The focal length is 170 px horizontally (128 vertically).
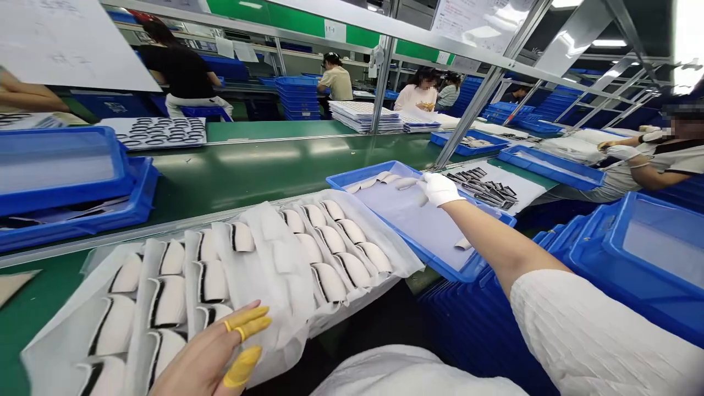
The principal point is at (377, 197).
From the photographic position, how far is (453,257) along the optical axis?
49.4 centimetres

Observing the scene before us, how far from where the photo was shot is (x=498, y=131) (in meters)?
1.760

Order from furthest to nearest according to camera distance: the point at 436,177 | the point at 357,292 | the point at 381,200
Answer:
1. the point at 381,200
2. the point at 436,177
3. the point at 357,292

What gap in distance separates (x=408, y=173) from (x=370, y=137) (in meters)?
0.674

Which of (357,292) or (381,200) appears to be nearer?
(357,292)

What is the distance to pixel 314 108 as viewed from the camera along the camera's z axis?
7.199ft

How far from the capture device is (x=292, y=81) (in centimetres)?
186.7

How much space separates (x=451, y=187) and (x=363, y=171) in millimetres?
360

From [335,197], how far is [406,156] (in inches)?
60.78

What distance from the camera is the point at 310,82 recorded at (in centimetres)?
185.7

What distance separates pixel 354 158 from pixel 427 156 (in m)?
0.892

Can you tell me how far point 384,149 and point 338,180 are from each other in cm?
101.9

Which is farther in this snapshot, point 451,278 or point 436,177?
point 436,177

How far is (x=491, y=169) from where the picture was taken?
3.314 ft

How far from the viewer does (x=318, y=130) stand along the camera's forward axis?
149.8 cm

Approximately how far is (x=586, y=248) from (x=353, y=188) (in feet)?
1.976

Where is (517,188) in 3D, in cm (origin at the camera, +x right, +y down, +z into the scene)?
(70.1, -6.2, 85.8)

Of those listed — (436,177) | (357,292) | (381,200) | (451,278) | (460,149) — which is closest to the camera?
(357,292)

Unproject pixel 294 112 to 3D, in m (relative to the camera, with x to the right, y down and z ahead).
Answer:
(-1.053, -1.433, 2.163)

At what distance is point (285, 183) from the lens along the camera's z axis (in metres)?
1.611

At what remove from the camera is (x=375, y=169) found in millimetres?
726

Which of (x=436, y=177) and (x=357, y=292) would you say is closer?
(x=357, y=292)

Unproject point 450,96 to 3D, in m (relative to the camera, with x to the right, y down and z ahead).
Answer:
(1.354, -2.478, 3.169)
